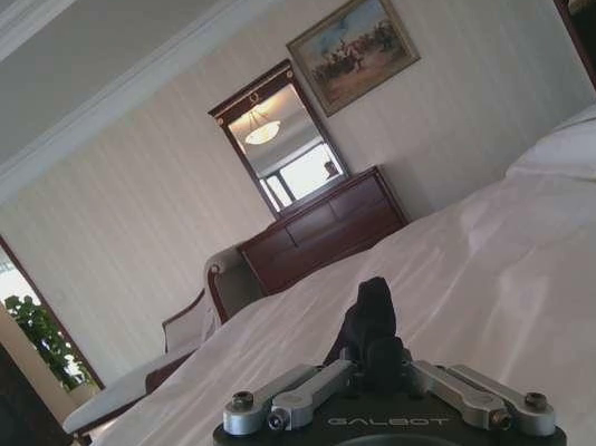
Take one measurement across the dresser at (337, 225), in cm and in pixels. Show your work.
True span ≈ 113.7 cm
Endpoints: (255, 274), (391, 194)
Span in pixels = √((391 - 255)² + (274 - 194)²) = 158 px
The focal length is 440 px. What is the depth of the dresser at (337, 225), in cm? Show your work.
Distance from the camera = focal length × true span / span in pixels = 440 × 113.7 / 158 = 316.6 cm
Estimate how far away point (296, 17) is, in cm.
321.6
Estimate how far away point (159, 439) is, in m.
0.704
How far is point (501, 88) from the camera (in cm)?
314.1
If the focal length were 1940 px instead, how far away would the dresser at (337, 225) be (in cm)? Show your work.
Distance from the camera = focal length × true span / span in pixels = 1940 × 113.7 / 158 = 1396.1 cm
